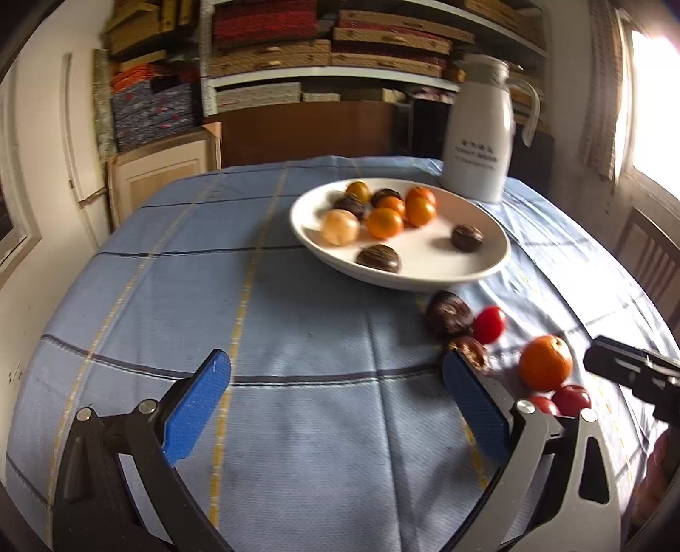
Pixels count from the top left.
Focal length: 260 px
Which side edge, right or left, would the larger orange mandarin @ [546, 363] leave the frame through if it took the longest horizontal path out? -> left
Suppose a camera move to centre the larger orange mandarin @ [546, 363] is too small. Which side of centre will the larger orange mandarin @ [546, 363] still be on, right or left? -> right
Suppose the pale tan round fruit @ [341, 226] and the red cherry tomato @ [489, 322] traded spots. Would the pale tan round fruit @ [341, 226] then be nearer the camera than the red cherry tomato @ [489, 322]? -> yes
